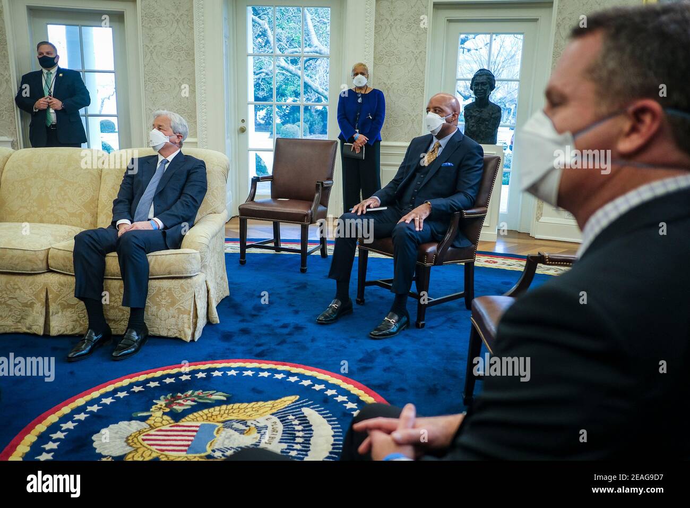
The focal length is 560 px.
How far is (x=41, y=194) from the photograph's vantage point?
3.27 meters

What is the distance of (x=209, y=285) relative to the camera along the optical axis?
294 centimetres

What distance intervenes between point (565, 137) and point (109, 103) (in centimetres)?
608

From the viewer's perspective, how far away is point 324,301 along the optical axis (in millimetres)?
3432

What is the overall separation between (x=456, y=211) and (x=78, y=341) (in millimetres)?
2027

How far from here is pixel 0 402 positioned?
6.95ft

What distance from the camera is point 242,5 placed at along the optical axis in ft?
19.1

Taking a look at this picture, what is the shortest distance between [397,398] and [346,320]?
3.10 feet

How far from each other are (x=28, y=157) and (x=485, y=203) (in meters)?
2.73

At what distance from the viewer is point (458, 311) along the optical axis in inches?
131

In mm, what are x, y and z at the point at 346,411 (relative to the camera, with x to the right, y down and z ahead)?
(5, 591, 2102)

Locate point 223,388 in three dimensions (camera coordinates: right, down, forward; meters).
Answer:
(-0.50, 0.55, 2.28)

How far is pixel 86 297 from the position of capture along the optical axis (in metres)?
2.62

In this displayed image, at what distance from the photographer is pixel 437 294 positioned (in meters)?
3.58

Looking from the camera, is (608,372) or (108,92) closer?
(608,372)

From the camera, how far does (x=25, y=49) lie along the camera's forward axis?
5574 millimetres

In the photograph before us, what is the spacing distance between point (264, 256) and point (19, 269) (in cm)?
201

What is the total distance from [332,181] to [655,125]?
12.4 ft

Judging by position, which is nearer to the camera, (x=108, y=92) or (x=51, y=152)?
(x=51, y=152)

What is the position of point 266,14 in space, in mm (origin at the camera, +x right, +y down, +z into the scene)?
(-820, -2506, 5844)

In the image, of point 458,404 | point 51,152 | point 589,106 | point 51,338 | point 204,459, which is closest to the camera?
point 589,106

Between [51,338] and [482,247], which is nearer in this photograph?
[51,338]

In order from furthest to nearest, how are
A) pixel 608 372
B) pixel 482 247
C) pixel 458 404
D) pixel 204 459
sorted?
pixel 482 247
pixel 458 404
pixel 204 459
pixel 608 372
